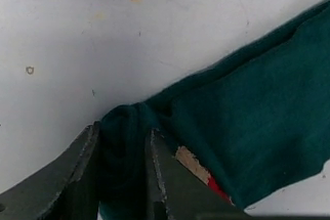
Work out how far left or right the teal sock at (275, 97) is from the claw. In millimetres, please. Roughly 65 millimetres right.
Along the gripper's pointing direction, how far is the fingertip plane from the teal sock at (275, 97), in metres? 0.028 metres forward.
